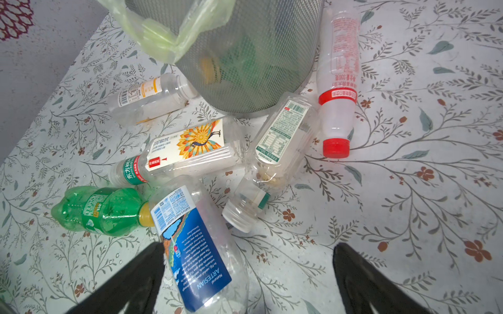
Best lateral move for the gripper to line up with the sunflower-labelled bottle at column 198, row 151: left.
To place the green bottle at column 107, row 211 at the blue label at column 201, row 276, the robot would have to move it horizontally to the right in the image.
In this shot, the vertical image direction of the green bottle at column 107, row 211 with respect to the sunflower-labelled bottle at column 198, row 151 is down.
